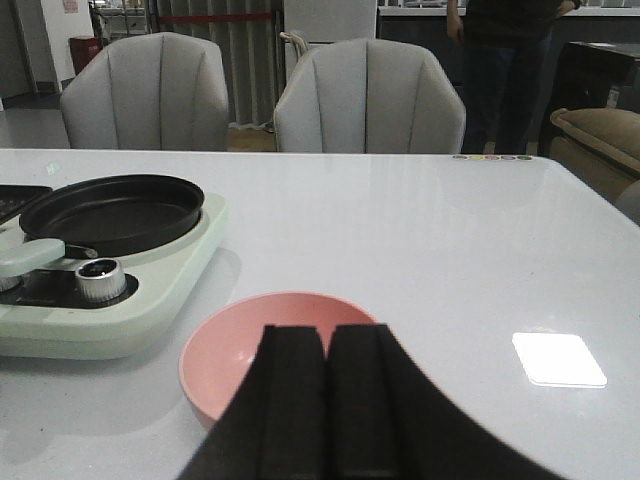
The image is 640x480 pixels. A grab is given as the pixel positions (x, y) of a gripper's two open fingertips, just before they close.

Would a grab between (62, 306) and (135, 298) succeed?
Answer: No

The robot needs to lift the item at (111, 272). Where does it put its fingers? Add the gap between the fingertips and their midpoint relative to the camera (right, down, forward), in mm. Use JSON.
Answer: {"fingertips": [[62, 294], [140, 278]], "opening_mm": 54, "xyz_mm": [-161, 44, 373]}

